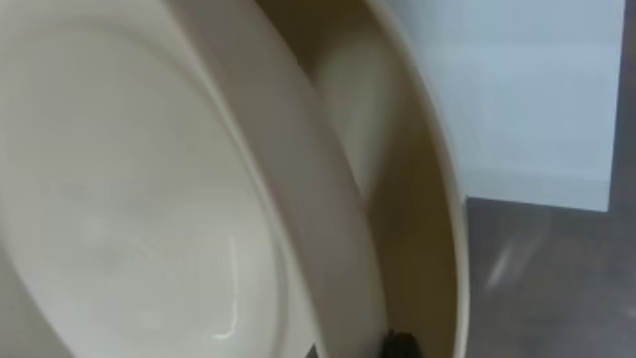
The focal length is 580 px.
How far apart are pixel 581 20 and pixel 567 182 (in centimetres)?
4.2

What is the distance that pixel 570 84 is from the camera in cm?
14.2

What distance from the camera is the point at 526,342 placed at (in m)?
0.169

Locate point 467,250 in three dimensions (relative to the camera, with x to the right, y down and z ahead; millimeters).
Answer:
(44, 21, 168)

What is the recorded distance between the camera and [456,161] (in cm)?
16.2

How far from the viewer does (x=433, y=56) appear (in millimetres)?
157

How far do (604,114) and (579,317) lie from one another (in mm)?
58

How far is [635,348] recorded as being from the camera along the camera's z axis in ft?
0.505

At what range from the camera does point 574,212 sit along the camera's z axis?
15.1 centimetres

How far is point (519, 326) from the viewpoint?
168mm

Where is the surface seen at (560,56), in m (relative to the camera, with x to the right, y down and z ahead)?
(0.061, -0.031, 0.141)

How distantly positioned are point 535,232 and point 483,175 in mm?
21

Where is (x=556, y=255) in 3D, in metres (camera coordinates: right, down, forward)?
(0.066, 0.021, 0.157)

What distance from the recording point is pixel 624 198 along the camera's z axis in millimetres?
144

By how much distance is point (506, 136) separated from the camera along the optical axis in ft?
0.504

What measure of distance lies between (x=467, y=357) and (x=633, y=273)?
5.7cm
